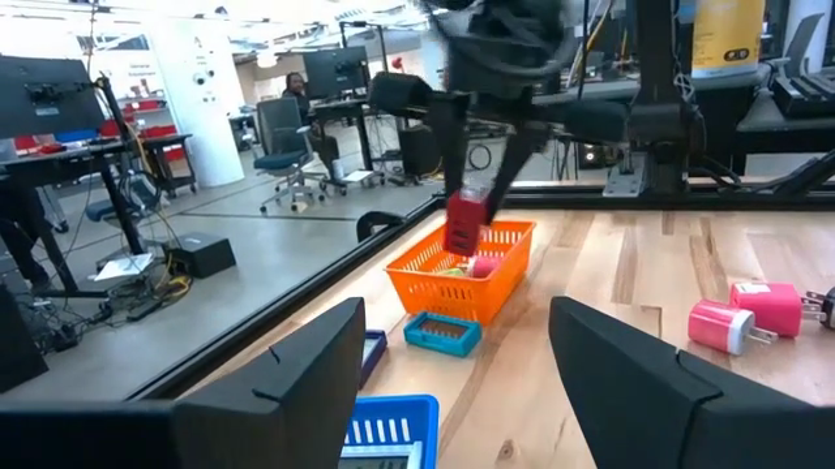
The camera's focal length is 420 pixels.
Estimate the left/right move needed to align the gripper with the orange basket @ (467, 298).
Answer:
3.1 centimetres right, more or less.
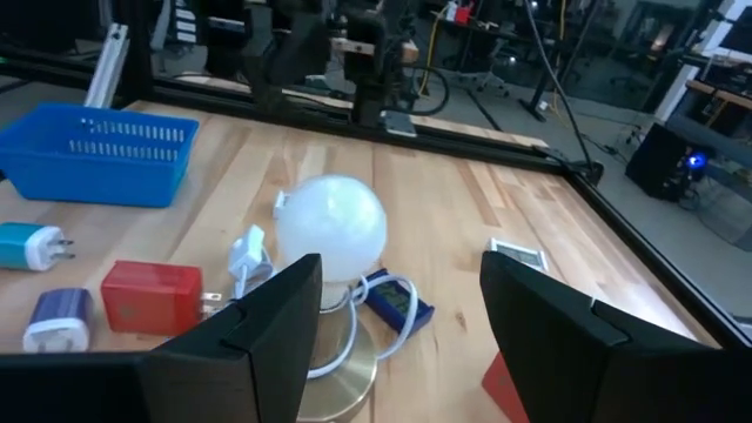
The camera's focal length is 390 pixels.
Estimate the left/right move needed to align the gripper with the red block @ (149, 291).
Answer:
15.6 centimetres left, more or less.
